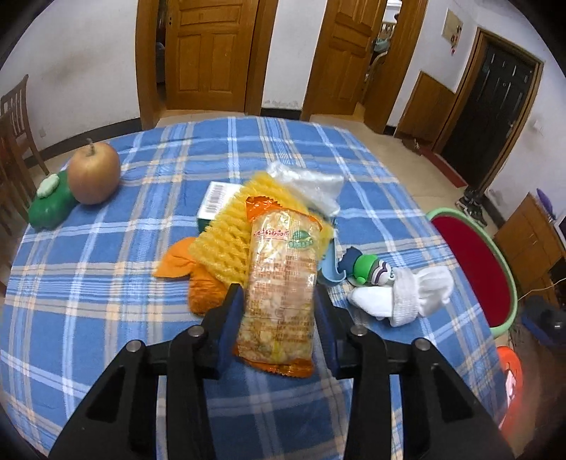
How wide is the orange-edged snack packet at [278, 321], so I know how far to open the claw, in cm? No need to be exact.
About 4 cm across.
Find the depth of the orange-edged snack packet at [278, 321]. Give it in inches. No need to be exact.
I'd estimate 4 in.
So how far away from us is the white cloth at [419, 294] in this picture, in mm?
Roughly 129 mm from the viewpoint.
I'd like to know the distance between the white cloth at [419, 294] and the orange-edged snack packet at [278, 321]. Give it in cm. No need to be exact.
~10 cm
